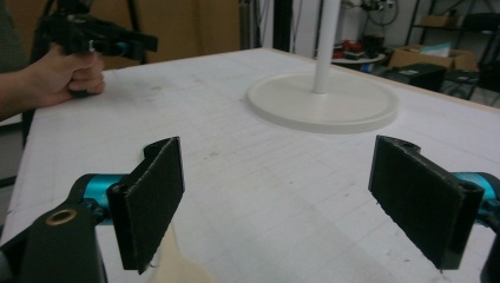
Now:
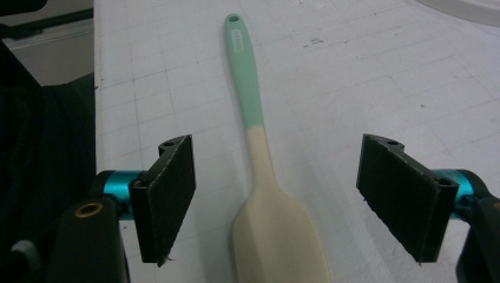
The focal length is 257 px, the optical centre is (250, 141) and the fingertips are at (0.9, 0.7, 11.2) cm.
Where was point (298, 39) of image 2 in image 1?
[200, 154]
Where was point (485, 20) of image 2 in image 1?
[319, 131]
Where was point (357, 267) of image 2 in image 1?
out of view
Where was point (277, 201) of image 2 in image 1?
[181, 268]
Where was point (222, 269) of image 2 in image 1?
out of view
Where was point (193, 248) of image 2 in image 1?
out of view
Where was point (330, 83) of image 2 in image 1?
[224, 178]
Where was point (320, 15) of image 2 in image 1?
[215, 139]
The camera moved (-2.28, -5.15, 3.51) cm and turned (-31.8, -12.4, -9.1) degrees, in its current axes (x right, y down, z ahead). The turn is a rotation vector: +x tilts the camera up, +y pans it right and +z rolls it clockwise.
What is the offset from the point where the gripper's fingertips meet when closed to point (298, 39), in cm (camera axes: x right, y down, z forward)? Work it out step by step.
Same point in image 1: (200, 154)
Lens distortion: small
With the camera's turn undone = (200, 154) rotated by (31.8, 12.4, 9.1) degrees = (265, -4)
Shift in y = -4 - 39 = -43 px
Pixels from centre = -4 - 141 = -145 px
Depth = (focal length * move down - pixels from centre * move ahead) / shift = (257 * (-5.15) - (-145) * 3.51) / (-43) = (-1323.55 - (-508.95)) / (-43) = -814.6 / (-43) = 18.9 cm
Right of the camera = (x - centre x) * depth / focal length = (298 - 250) * 18.9 / 257 = 3.5 cm
Down from the camera = (y - centre y) * depth / focal length = (39 - 141) * 18.9 / 257 = -7.5 cm
From the fingertips = (right, down, depth) - fingertips = (3.5, -7.5, 18.9) - (0.9, 0.7, 11.2) = (2.6, -8.2, 7.7) cm
Between the fingers? no
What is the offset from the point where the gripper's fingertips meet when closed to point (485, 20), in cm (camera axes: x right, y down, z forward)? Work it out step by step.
Same point in image 1: (319, 131)
Lens distortion: small
With the camera's turn undone = (319, 131) rotated by (31.8, 12.4, 9.1) degrees = (421, -21)
Shift in x = 421 - 485 = -64 px
Pixels from centre = 421 - 250 = 171 px
Depth = (focal length * move right - pixels from centre * move ahead) / shift = (257 * (-2.28) - 171 * 3.51) / (-64) = (-585.96 - 600.21) / (-64) = -1186.17 / (-64) = 18.5 cm
Right of the camera = (x - centre x) * depth / focal length = (485 - 250) * 18.5 / 257 = 16.9 cm
Down from the camera = (y - centre y) * depth / focal length = (20 - 141) * 18.5 / 257 = -8.7 cm
From the fingertips = (right, down, depth) - fingertips = (16.9, -8.7, 18.5) - (0.9, 0.7, 11.2) = (16.0, -9.4, 7.3) cm
Between the fingers? no
